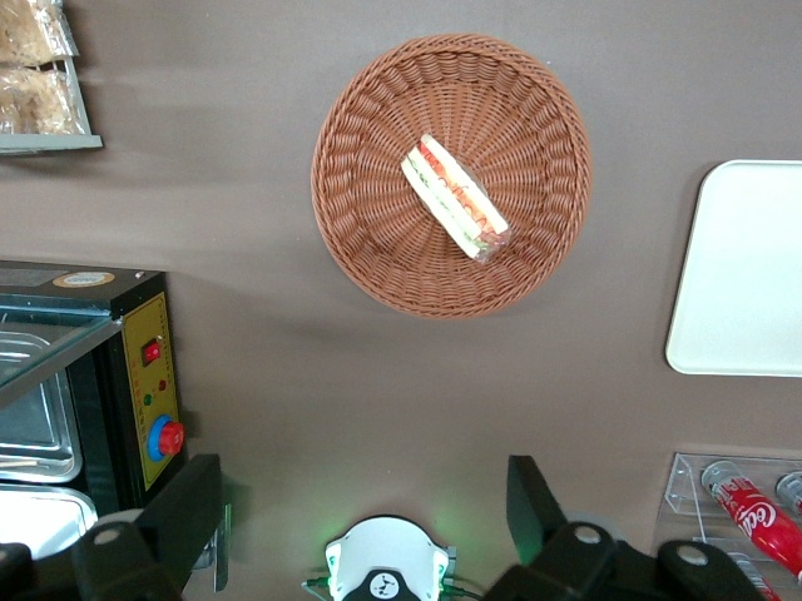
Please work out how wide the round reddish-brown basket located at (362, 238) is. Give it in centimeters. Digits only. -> 29.2
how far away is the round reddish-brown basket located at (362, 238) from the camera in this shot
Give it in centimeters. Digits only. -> 57.1
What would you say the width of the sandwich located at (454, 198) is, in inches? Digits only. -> 2.1
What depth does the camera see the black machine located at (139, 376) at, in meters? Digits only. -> 0.555
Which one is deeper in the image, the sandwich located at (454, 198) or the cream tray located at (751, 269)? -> cream tray
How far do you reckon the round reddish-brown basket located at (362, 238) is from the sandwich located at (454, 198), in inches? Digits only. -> 5.4
